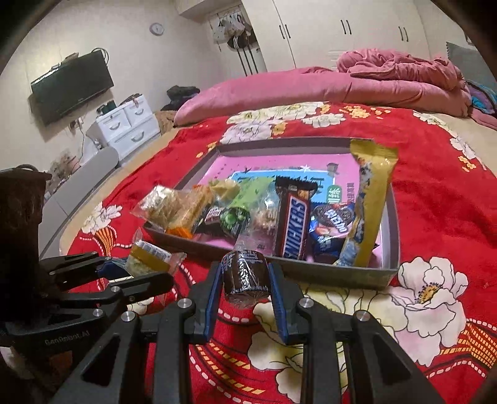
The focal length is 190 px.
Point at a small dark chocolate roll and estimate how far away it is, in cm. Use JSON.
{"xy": [247, 277], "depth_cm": 10.0}
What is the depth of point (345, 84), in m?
0.457
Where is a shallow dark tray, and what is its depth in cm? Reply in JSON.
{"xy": [348, 273], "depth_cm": 12.8}
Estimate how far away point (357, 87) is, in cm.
43.8
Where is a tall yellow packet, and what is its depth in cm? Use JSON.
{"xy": [368, 199], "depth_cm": 10.9}
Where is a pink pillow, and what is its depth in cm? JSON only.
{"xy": [280, 90], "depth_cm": 54.9}
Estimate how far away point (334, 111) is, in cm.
38.8
